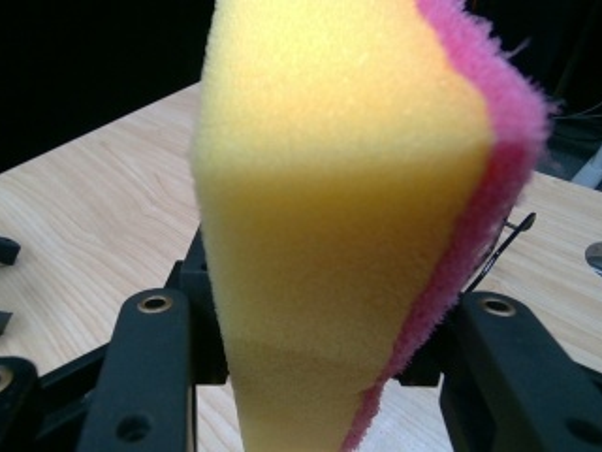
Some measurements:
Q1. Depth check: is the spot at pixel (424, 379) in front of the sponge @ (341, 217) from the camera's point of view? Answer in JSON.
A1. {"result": false}

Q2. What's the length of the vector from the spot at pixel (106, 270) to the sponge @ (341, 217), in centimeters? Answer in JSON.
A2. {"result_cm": 33.9}

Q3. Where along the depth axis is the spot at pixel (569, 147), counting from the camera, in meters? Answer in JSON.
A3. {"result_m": 1.692}

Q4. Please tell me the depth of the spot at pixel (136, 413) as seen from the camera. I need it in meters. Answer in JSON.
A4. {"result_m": 0.048}

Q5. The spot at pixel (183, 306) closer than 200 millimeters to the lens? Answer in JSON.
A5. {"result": true}

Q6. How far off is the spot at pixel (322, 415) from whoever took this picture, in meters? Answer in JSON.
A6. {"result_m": 0.071}

